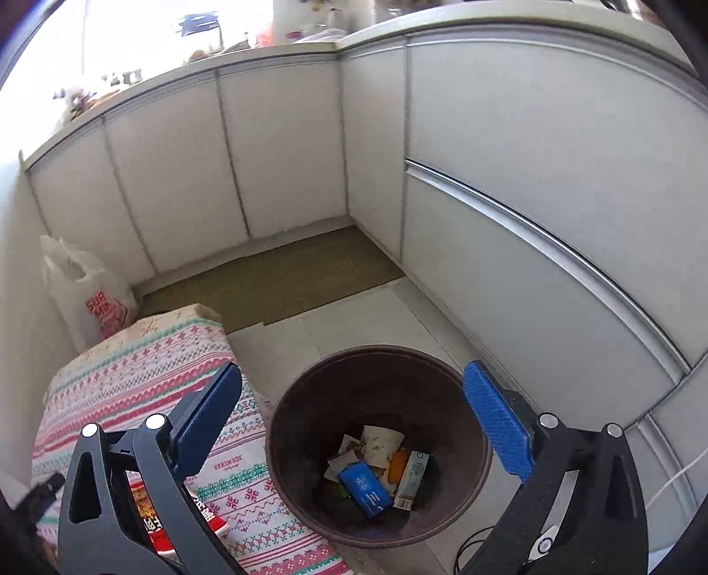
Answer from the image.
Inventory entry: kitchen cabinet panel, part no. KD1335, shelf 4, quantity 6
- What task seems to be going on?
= The gripper seems to be putting rubbish into a round bin.
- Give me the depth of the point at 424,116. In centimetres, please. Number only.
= 48.7
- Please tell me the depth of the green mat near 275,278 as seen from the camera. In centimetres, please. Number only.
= 92.9
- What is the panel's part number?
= The part number is KD1335.
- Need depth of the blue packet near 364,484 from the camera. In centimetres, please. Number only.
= 39.3
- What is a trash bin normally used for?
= Holding rubbish
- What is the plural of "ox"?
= Oxen
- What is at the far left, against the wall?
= It is a white plastic bag with red printing on it.
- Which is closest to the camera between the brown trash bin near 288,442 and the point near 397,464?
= brown trash bin
